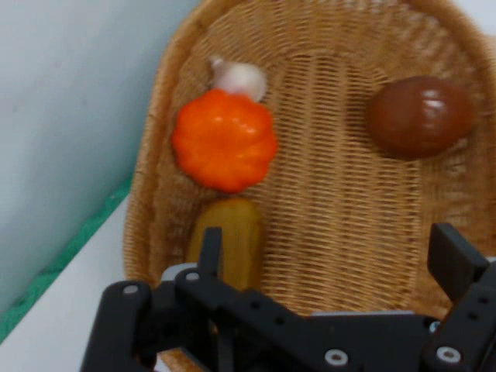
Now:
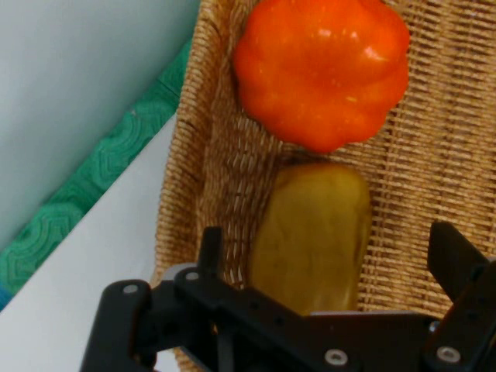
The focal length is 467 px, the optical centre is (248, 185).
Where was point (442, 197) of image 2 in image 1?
[314, 219]
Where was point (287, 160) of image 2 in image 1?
[212, 202]
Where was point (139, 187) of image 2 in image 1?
[115, 233]
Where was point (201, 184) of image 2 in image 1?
[153, 213]
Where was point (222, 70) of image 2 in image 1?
[163, 145]
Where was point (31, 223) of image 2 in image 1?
[27, 293]
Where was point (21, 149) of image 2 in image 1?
[23, 226]
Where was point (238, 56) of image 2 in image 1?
[173, 136]
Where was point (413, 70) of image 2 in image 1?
[290, 142]
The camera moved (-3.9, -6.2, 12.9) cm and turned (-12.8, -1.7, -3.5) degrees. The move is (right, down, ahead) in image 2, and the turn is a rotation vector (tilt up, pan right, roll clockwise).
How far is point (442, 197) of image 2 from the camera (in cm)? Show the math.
In image 1: (314, 219)
Lens distortion: small
Without the rotation = (314, 219) rotated by (12.8, 1.7, 3.5) degrees = (330, 119)
Shift in x = 330 − 442 = -112 px
Pixels from centre = 330 − 248 = 82 px
Depth = (focal length × move right − pixels from centre × move ahead) ÷ shift = (467 × (-3.9) − 82 × 12.9) ÷ (-112) = (-1821.3 − 1057.8) ÷ (-112) = -2879.1 ÷ (-112) = 25.7 cm
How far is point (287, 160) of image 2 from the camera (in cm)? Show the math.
In image 1: (212, 202)
Lens distortion: small
Without the rotation = (212, 202) rotated by (12.8, 1.7, 3.5) degrees = (228, 95)
Shift in y = 95 − 160 = -65 px
Pixels from centre = 95 − 185 = -90 px
Depth = (focal length × move down − pixels from centre × move ahead) ÷ shift = (467 × (-6.2) − (-90) × 12.9) ÷ (-65) = (-2895.4 − (-1161)) ÷ (-65) = -1734.4 ÷ (-65) = 26.7 cm
